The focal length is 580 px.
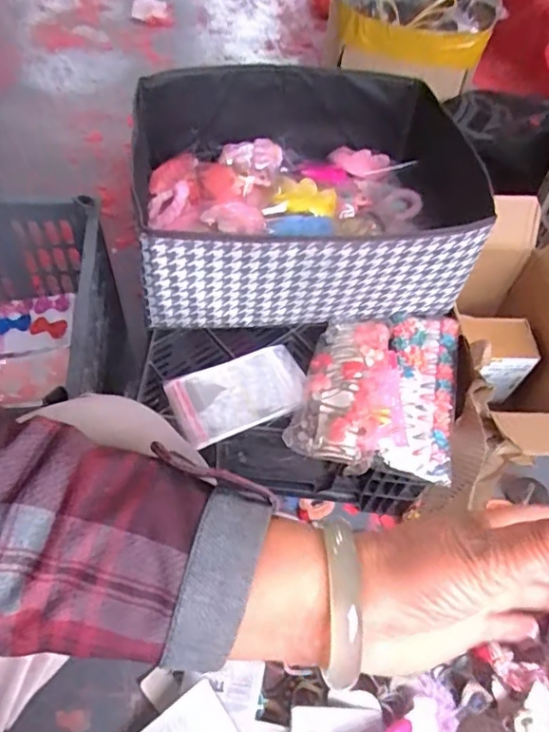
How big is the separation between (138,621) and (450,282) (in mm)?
593

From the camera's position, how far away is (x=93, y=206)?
29.70 inches

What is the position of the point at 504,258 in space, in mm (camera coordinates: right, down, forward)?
(354, -166, 883)

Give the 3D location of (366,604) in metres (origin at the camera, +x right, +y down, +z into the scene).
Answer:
(0.039, 0.102, 0.248)

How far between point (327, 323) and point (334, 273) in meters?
0.112

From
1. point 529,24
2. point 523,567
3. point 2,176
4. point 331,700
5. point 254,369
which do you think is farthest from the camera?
point 529,24

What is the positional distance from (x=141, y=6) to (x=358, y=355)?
1259 millimetres

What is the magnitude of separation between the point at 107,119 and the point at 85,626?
46.59 inches

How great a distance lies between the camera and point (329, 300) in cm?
71.9

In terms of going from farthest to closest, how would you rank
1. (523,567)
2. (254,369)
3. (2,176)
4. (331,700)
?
1. (2,176)
2. (254,369)
3. (331,700)
4. (523,567)

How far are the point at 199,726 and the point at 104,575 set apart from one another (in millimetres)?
507

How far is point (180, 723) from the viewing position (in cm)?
64.7

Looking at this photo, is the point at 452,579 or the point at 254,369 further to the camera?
the point at 254,369

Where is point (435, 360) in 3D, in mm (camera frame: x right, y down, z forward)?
(206, -7, 735)

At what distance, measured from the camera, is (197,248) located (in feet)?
1.992

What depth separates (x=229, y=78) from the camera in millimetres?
790

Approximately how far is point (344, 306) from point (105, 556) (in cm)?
54.4

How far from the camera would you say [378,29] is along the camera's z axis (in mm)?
1131

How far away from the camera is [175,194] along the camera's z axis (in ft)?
2.518

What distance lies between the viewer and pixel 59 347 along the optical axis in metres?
0.850

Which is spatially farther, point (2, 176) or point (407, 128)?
point (2, 176)

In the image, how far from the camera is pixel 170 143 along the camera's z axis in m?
0.812

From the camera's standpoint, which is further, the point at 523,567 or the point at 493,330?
the point at 493,330
